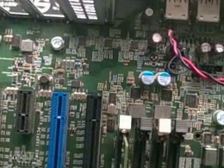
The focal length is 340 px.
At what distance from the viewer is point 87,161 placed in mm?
202

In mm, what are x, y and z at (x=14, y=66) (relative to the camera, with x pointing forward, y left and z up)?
(207, 59, 11)

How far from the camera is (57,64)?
8.16 inches

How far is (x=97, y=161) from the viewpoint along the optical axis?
0.204 m

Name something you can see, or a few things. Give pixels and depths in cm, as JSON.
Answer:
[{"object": "blue slot strip", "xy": [56, 158], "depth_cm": 20.0}]

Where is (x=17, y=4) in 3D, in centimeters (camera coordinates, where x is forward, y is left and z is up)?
(18.1, 5.1, 4.3)

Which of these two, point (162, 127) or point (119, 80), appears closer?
point (162, 127)

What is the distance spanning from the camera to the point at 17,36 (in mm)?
206

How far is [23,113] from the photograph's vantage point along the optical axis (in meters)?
0.199

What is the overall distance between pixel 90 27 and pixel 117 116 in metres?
0.057

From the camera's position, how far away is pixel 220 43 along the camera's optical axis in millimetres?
206

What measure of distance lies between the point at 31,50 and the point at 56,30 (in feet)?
0.064

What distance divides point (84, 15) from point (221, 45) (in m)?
0.080

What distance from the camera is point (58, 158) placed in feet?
0.655

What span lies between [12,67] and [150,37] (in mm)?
85

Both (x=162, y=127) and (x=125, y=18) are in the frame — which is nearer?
(x=162, y=127)

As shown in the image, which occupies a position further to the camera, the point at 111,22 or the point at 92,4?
the point at 111,22

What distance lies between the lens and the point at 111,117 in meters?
0.206
